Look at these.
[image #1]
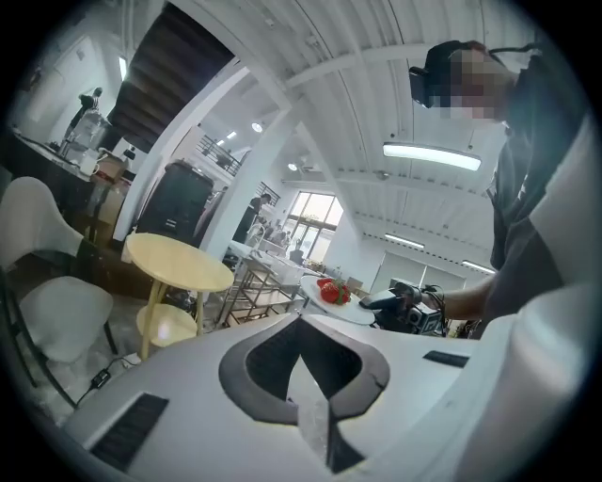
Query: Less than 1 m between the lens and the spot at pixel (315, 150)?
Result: no
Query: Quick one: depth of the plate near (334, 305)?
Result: ~0.22 m
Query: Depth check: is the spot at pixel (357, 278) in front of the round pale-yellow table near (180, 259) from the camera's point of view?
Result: no
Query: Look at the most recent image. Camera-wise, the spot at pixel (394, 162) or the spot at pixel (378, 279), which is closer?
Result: the spot at pixel (394, 162)
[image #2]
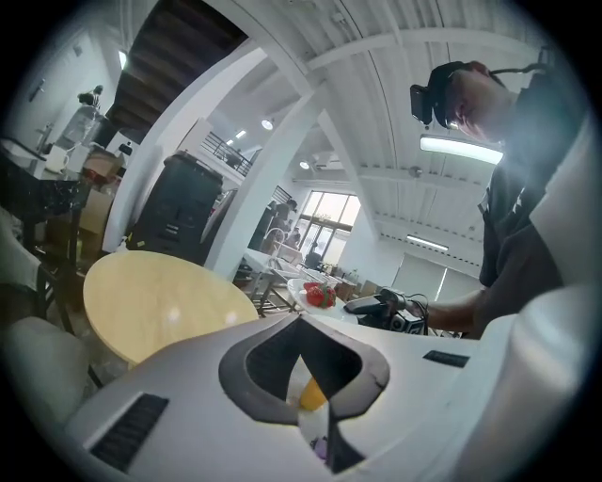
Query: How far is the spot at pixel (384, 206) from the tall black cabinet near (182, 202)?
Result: ~3.85 m
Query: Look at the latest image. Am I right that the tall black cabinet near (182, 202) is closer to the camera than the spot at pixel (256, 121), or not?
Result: yes
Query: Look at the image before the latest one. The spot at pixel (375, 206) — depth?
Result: ~3.32 m
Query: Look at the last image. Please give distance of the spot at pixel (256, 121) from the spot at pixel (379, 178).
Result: ~5.65 m
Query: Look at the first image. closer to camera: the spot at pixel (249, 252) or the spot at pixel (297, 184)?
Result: the spot at pixel (249, 252)
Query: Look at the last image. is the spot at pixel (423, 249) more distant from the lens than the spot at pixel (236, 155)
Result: no
